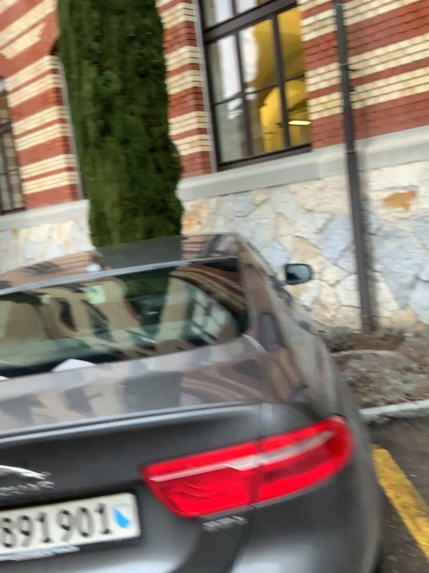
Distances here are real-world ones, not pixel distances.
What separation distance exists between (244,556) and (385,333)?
360cm

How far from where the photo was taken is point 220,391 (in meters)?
1.48

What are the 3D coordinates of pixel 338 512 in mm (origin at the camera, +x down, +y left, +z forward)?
(592, -325, 1525)

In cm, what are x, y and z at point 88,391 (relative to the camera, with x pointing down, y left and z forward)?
(26, 31, 144)

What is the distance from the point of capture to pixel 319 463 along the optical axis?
1418 mm

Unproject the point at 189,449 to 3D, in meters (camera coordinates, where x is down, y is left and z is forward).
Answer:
(0.37, 0.06, 1.32)

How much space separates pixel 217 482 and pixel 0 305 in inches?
48.7

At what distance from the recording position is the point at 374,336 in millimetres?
4653

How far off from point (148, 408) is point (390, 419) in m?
2.67

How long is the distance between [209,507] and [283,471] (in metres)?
0.19

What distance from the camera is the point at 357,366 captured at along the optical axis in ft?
13.7

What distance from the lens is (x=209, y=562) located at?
135 centimetres

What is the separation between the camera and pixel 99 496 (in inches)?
53.9

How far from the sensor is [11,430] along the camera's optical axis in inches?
51.6

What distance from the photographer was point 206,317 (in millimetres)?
2019

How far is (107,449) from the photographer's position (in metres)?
1.32

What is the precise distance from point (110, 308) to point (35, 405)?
724 mm
